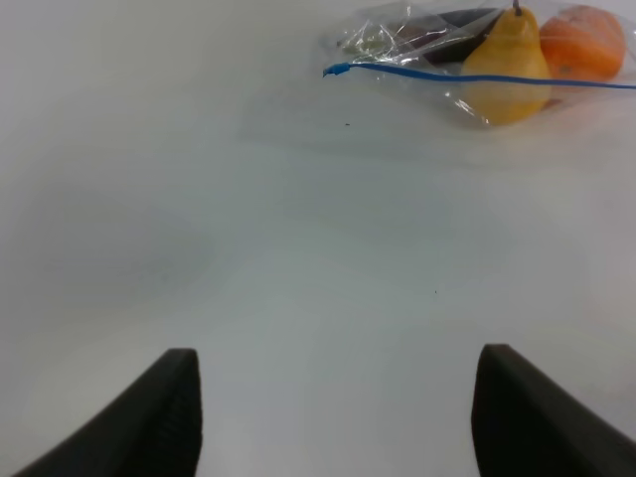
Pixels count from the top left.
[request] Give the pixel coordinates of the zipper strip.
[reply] (334, 71)
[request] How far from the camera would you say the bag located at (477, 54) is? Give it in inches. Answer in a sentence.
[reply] The depth is 18.5 inches.
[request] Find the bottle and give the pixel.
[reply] I can't spot any bottle.
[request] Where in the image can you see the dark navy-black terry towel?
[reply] I don't see any dark navy-black terry towel in this image.
